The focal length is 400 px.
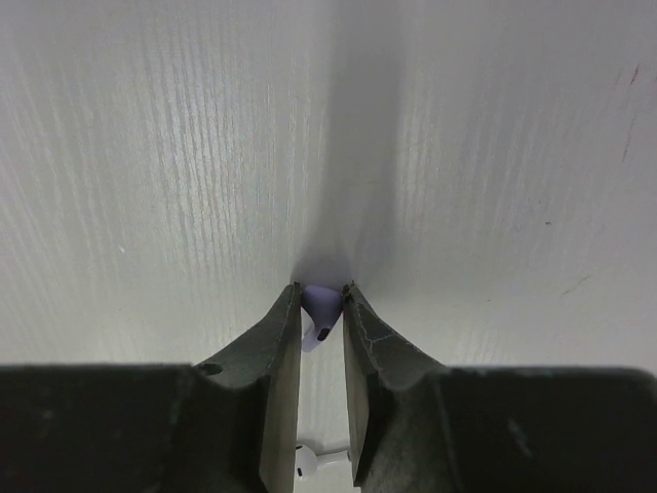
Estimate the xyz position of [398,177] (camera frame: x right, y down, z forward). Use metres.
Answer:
(0.023, -0.023, 0.128)

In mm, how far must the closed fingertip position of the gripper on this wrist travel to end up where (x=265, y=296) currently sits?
22

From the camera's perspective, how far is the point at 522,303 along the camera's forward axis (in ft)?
0.51

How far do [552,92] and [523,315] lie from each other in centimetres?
8.4

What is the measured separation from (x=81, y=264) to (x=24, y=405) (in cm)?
13.2

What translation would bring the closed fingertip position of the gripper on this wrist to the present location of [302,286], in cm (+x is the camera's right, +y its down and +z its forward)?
(-0.8, -0.3, 0.1)

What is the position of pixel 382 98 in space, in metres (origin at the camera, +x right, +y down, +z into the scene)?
(0.016, -0.044, 0.116)

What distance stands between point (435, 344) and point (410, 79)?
104 mm

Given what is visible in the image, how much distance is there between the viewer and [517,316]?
15.8cm

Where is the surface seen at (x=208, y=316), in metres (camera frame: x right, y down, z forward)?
(-0.047, 0.027, 0.158)

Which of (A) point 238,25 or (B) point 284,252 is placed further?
(B) point 284,252

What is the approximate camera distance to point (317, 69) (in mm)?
112

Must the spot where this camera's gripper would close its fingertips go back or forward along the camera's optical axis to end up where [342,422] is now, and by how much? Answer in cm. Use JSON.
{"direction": "forward", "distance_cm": 4.2}

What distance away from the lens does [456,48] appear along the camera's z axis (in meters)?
0.11

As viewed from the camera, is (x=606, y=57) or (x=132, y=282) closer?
(x=606, y=57)

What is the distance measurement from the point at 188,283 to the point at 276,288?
33mm

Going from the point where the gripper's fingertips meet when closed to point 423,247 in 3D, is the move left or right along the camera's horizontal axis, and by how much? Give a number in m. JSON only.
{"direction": "right", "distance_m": 0.035}

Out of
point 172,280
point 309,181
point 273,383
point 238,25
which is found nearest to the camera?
point 273,383

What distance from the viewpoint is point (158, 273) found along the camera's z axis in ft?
0.48

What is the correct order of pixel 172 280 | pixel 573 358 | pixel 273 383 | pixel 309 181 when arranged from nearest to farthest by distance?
pixel 273 383 < pixel 309 181 < pixel 172 280 < pixel 573 358

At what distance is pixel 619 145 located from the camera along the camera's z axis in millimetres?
123

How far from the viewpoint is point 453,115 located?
11.8cm

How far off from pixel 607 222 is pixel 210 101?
0.14 metres

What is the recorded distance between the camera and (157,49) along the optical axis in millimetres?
110

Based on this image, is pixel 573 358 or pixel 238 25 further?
pixel 573 358

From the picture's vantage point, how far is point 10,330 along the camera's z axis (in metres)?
0.16

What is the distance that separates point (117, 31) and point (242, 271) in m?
0.08
